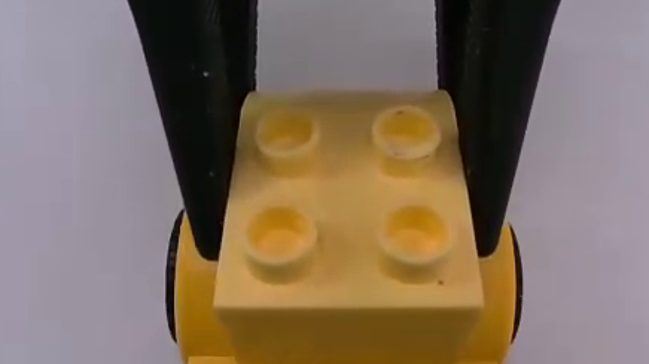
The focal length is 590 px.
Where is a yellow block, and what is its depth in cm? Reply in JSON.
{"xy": [350, 268], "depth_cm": 7.2}
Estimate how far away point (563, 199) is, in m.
0.14
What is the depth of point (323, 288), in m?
0.07
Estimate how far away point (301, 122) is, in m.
0.08
